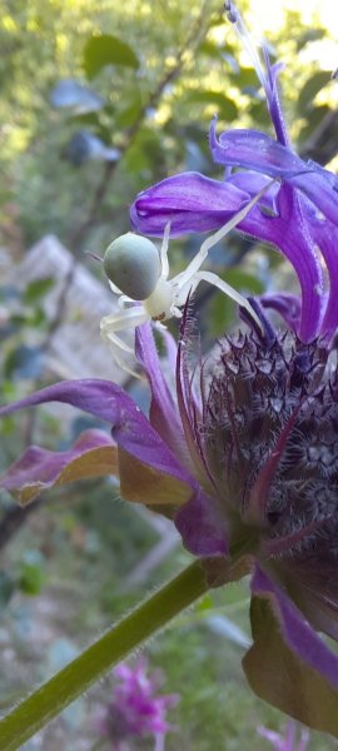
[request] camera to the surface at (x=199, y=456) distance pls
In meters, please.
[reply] 0.309
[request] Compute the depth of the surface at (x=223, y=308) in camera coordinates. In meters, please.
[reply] 0.605
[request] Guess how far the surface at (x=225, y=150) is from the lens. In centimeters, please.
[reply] 28.7
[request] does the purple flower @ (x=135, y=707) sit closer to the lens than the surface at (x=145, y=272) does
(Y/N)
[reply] N.
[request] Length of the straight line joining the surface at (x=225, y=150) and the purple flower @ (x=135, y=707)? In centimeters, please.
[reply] 48.2
